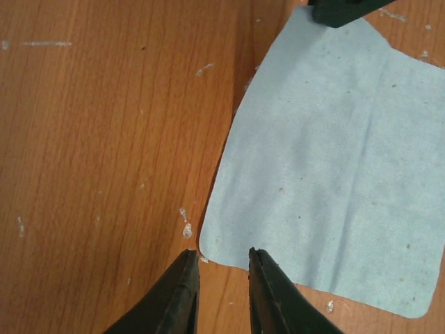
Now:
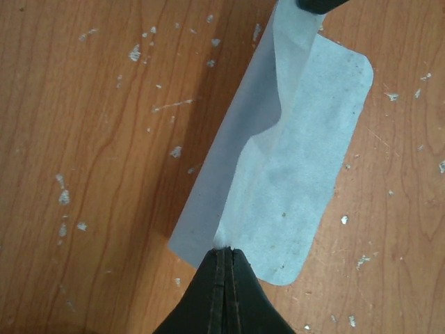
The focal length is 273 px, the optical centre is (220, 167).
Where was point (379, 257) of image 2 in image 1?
out of view
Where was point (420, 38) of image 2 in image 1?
out of view
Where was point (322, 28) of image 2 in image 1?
[426, 54]
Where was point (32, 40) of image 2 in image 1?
[153, 77]
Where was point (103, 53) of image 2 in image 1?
[219, 87]
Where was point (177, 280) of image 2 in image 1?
hidden
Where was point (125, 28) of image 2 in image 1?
[239, 61]
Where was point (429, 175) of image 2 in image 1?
out of view
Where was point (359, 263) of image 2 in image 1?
out of view
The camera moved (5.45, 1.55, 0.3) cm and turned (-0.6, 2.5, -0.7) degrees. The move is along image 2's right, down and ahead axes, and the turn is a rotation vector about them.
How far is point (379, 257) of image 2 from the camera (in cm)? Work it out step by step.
Same point in image 1: out of view, so can't triangulate
Estimated depth: about 15.6 cm
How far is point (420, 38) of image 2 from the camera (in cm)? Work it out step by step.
Same point in image 1: out of view, so can't triangulate
Estimated depth: about 16.8 cm
